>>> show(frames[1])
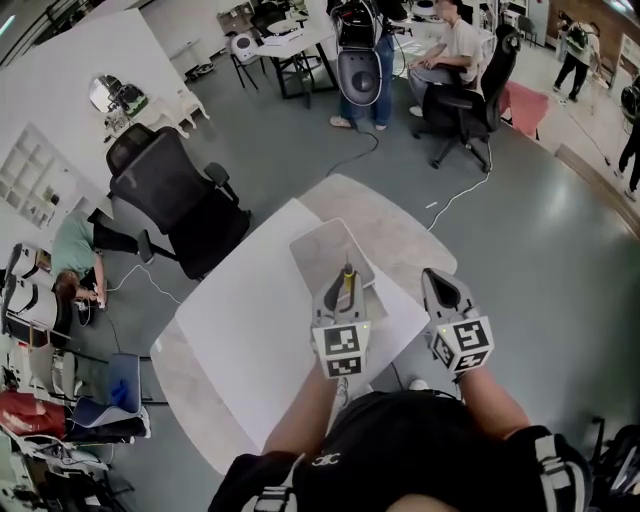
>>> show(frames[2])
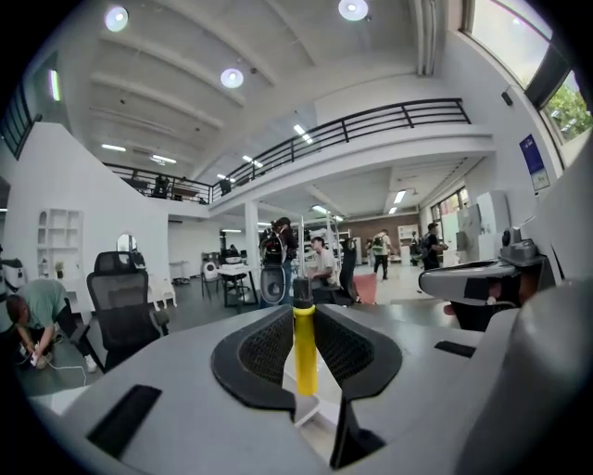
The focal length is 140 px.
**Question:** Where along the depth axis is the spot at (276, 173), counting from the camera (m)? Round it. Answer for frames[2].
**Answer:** 2.8 m or so.

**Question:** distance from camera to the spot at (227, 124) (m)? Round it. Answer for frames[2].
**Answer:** 4.0 m or so.

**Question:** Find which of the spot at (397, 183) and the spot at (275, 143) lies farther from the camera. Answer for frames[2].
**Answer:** The spot at (275, 143) lies farther out.

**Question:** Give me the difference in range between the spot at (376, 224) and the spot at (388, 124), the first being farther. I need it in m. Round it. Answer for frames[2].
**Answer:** I'd say 3.6 m.

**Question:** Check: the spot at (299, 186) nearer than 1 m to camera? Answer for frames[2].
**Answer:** No.

